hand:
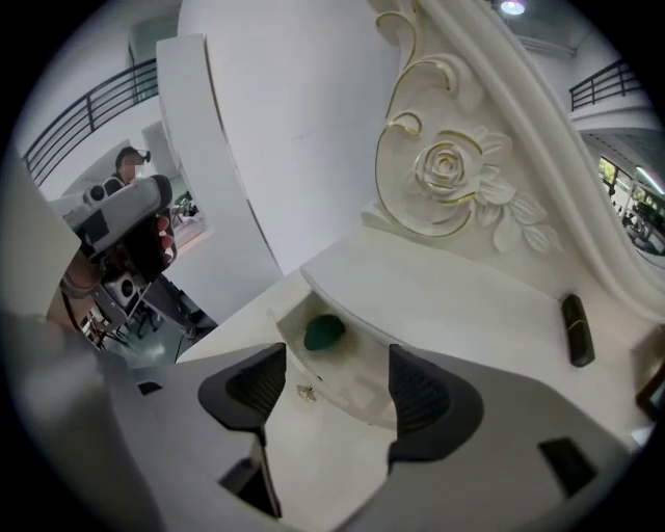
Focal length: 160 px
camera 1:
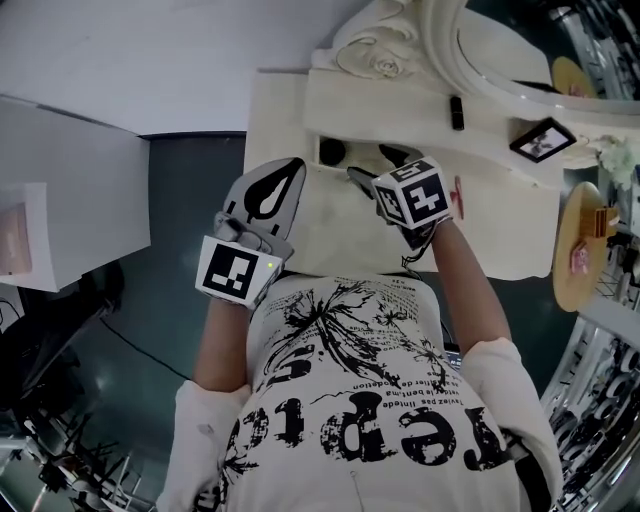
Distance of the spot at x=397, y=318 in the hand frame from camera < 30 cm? Yes.
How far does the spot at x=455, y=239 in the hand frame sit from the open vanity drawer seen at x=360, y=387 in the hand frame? 20.6 cm.
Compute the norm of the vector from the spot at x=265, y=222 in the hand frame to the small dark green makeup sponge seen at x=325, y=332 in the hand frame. 81.0 cm.
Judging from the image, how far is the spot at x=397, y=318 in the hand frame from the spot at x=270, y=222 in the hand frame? 79.1 cm.
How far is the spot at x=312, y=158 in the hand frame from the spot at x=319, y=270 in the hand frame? 29.4 cm.
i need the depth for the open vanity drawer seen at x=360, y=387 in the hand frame 15.2 cm.
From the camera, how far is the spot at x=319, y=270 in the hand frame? 19.3 cm.
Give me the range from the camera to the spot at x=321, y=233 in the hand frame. 47.8 cm.
